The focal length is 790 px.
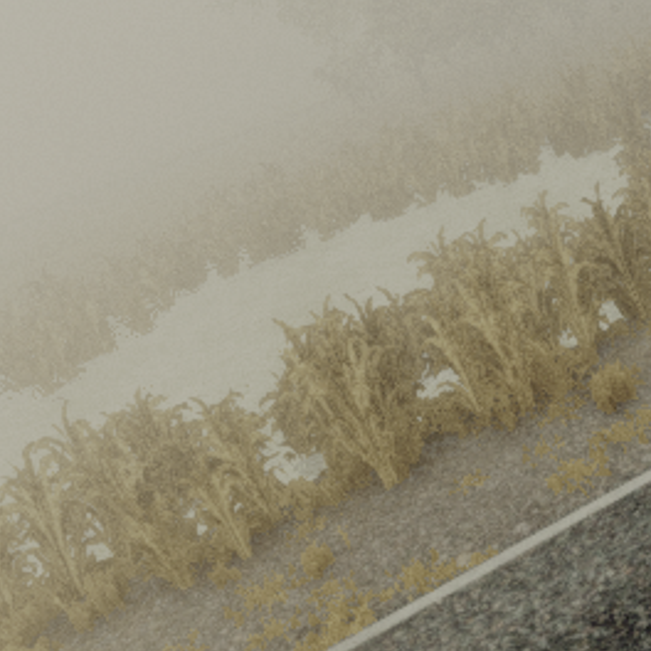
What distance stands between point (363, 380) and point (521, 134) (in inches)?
531

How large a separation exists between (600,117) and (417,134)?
665cm

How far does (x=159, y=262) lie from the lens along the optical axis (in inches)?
838

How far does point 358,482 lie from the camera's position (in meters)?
9.19

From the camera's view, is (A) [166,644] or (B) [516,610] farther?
(A) [166,644]

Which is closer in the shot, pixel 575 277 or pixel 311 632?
pixel 311 632

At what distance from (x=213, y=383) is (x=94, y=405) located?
3.15 metres

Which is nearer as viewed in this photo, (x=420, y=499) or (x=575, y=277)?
(x=420, y=499)

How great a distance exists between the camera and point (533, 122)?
2133 centimetres

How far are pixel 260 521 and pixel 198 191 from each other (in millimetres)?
30682

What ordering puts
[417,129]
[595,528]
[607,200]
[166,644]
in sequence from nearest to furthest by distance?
[595,528], [166,644], [607,200], [417,129]

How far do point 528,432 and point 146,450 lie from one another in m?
5.03

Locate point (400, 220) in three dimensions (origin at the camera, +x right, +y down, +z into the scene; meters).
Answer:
(2.11, -2.85, 21.11)

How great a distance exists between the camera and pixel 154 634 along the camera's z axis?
8537mm

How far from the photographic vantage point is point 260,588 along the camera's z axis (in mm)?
8206

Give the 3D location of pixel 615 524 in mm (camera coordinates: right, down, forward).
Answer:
(2493, 1700, 6509)

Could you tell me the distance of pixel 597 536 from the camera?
6.48 meters

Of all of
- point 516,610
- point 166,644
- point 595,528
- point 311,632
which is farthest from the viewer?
point 166,644

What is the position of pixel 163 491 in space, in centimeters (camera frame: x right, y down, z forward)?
(-199, 214, 1110)

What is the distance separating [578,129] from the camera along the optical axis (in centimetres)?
1885

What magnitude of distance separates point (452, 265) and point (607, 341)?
137 inches

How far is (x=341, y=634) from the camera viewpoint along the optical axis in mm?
6928

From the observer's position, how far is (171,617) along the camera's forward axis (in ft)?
28.4
